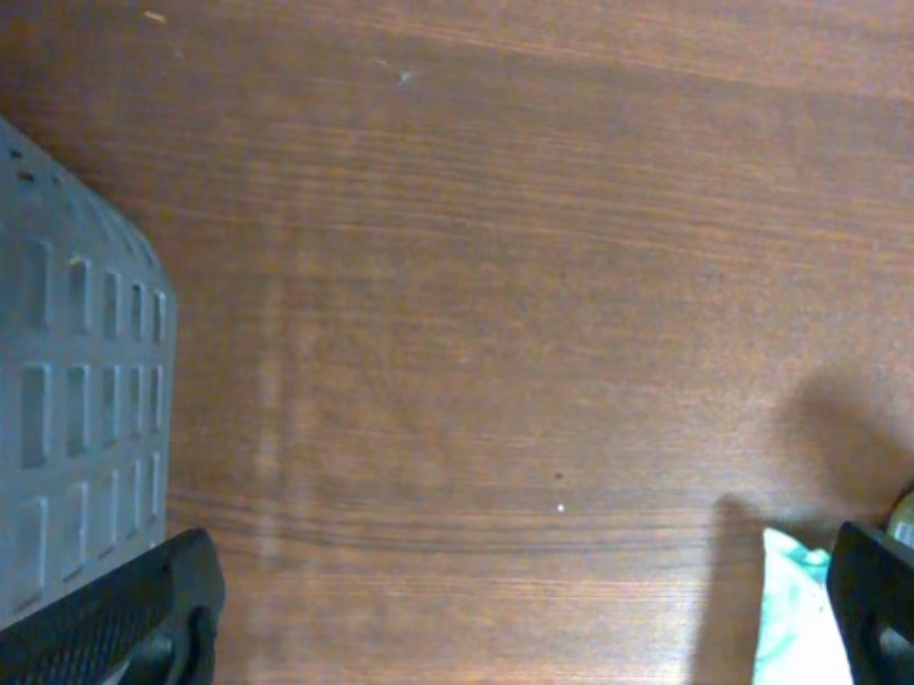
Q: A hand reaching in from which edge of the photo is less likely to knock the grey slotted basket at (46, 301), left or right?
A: right
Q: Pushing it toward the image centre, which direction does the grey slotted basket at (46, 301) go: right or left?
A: right
